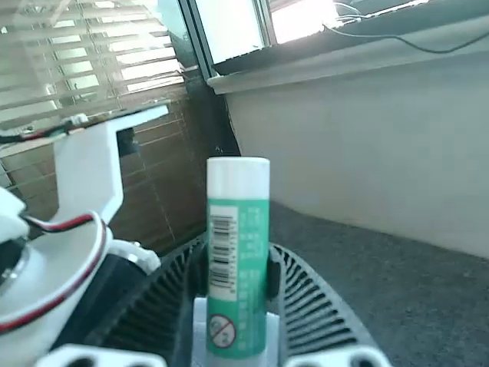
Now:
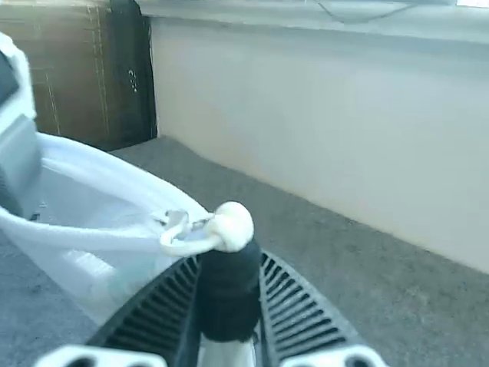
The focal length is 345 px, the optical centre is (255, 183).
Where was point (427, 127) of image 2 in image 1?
out of view
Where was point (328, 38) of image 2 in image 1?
[418, 69]
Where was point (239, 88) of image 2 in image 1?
[326, 140]
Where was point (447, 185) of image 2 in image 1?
out of view
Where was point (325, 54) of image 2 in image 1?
[419, 86]
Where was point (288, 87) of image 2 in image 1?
[381, 129]
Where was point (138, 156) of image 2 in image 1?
hidden
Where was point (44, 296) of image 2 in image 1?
out of view
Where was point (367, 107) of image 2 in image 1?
out of view
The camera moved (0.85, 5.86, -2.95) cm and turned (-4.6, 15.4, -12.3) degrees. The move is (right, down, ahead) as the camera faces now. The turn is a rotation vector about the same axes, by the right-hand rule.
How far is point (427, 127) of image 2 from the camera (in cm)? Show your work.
Same point in image 1: out of view, so can't triangulate
Estimated depth ≈ 41.8 cm
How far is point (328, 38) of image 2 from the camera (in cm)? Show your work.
Same point in image 1: (418, 69)
Lens distortion: small
With the camera's turn undone = (418, 69) rotated by (4.6, -15.4, 12.3) degrees = (340, 75)
Parallax in y = 75 − 38 = 37 px
Pixels from centre = 75 − 183 = -108 px
Depth = (focal length × move down − pixels from centre × move ahead) ÷ parallax = (345 × 5.86 − (-108) × (-2.95)) ÷ 37 = (2021.7 − 318.6) ÷ 37 = 1703.1 ÷ 37 = 46.0 cm
